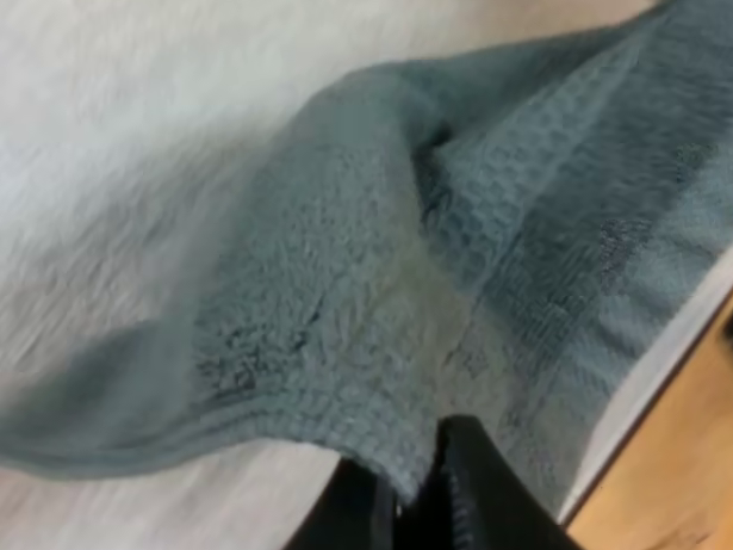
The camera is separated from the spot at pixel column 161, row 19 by 14.9 in.
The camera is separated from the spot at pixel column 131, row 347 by 12.6 in.
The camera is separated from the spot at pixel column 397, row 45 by 17.2 in.
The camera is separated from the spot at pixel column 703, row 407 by 18.8 in.
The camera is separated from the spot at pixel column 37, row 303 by 12.8 in.
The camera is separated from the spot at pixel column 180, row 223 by 14.1 in.
